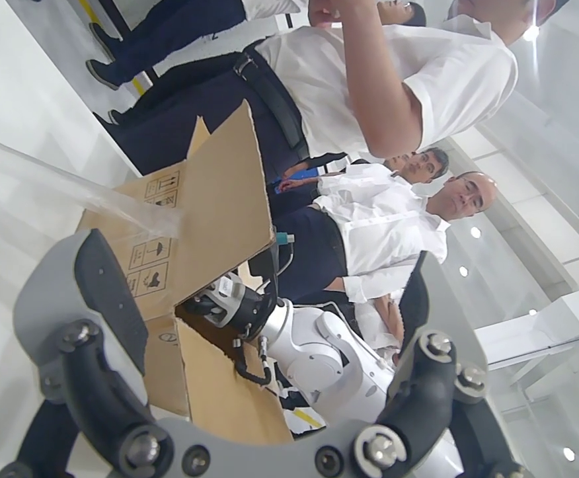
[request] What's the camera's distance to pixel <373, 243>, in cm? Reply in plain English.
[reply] The distance between the lens and pixel <373, 243> is 133.4 cm.
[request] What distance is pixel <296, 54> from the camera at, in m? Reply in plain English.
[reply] Pixel <296, 54> sits 0.675 m from the camera.
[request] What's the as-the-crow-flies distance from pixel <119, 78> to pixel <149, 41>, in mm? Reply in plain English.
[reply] Between pixel <119, 78> and pixel <149, 41>, the distance is 285 mm.
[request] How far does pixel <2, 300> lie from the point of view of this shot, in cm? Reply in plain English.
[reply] Pixel <2, 300> lies at roughly 27.3 cm from the camera.
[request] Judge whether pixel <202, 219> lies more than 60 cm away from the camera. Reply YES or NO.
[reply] NO
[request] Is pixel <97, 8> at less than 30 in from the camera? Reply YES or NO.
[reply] NO
